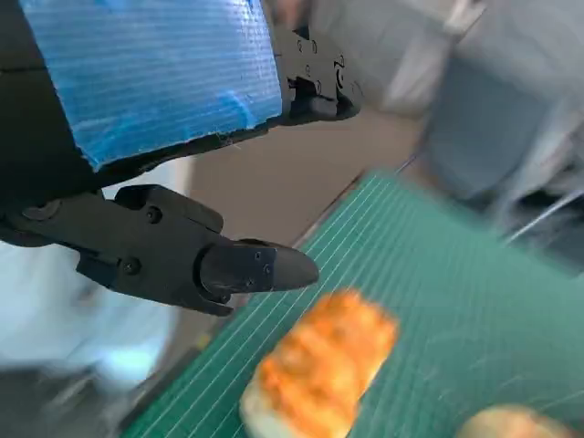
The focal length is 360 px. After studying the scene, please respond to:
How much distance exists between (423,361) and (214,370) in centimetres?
15.7

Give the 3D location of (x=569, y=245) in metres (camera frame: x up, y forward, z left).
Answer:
(-0.086, 1.230, -0.969)

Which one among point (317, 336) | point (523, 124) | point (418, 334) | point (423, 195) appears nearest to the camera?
point (317, 336)

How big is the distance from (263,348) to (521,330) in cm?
24.6

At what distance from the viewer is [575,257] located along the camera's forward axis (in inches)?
48.43

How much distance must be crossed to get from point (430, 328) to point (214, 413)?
7.39 inches

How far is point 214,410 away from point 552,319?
0.335 meters

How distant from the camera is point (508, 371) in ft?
0.935

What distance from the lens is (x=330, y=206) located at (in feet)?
1.298

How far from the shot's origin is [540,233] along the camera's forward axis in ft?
3.846

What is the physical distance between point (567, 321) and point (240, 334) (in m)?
0.329

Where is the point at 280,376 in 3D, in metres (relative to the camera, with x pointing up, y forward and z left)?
(-0.080, 0.185, 0.005)

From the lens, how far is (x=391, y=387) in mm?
247

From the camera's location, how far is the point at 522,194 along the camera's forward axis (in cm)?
101.1

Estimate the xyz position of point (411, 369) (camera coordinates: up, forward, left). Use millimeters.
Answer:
(-109, 263, -90)

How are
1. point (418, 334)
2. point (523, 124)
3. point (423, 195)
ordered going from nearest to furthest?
point (418, 334) → point (423, 195) → point (523, 124)

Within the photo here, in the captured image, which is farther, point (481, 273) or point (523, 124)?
point (523, 124)

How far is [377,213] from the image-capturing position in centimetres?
40.8

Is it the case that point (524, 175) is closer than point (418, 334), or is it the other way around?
point (418, 334)

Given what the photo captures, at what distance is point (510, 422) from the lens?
20.4cm

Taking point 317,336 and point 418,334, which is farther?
point 418,334

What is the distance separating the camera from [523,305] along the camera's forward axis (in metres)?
0.354

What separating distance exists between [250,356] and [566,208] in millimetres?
1246
